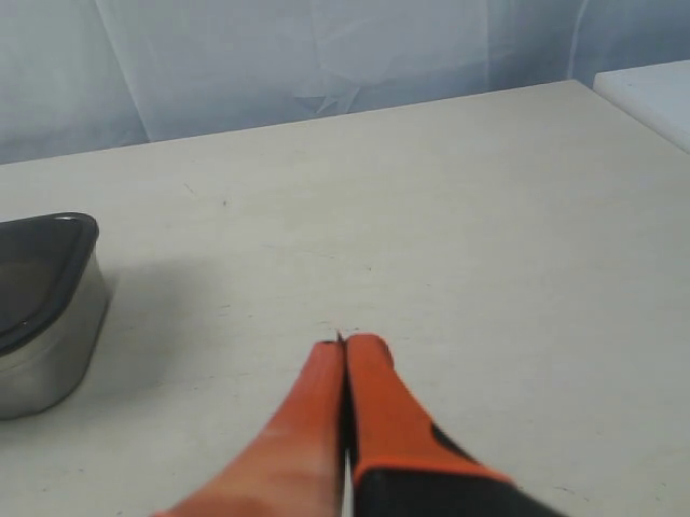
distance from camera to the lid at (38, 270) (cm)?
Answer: About 33.9cm
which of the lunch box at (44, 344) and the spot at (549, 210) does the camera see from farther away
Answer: The spot at (549, 210)
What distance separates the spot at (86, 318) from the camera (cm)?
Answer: About 36.0cm
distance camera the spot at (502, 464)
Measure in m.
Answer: About 0.279m
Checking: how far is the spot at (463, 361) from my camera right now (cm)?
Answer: About 33.5cm
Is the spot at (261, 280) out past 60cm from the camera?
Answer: No
